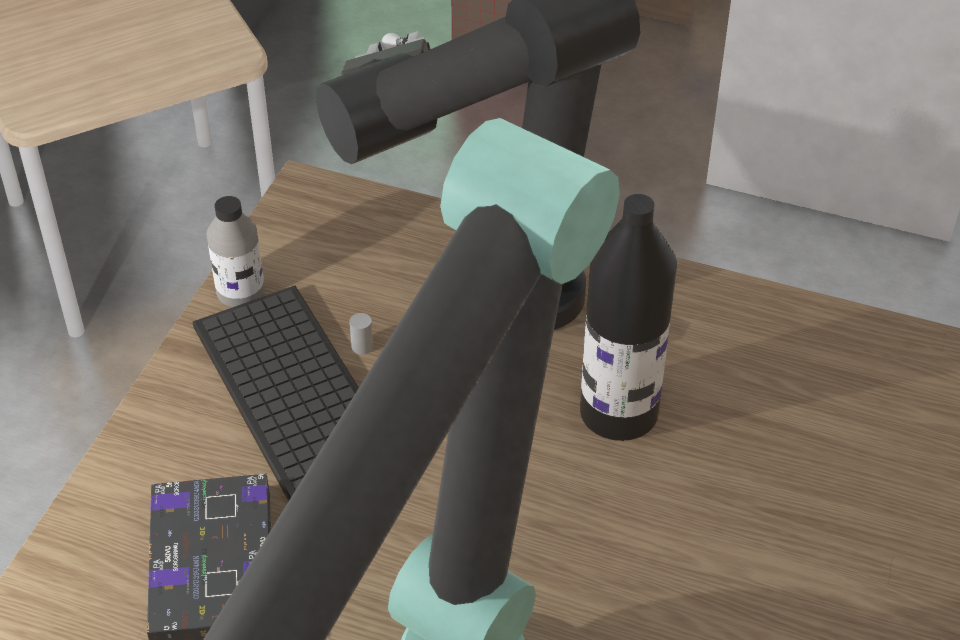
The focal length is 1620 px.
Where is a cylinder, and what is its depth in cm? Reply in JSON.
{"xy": [361, 333], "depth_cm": 184.0}
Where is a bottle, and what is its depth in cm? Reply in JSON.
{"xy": [235, 254], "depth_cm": 185.6}
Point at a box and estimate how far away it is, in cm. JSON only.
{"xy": [201, 549], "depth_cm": 163.5}
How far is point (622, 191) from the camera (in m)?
3.095
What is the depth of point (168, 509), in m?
1.670
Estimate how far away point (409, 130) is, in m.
1.724
